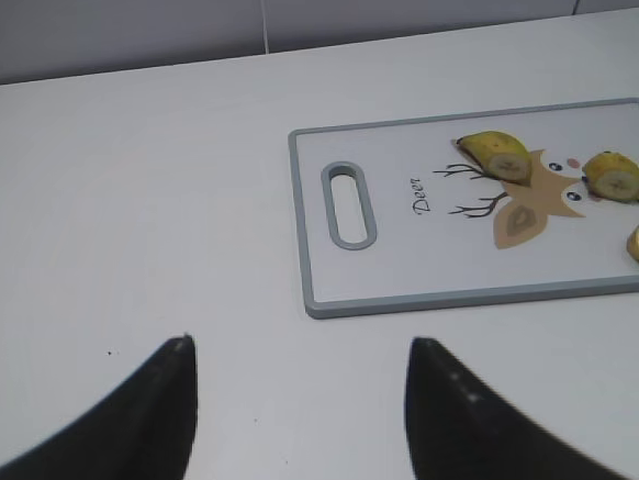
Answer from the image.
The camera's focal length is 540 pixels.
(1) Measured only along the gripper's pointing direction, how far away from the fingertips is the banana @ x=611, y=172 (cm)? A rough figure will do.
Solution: 34
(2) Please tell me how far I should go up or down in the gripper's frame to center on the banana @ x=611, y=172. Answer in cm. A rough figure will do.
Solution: 4 down
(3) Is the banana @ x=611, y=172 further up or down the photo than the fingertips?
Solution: up
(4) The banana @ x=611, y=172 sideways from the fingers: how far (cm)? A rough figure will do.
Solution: 26 right
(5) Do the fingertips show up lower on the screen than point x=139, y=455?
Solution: no
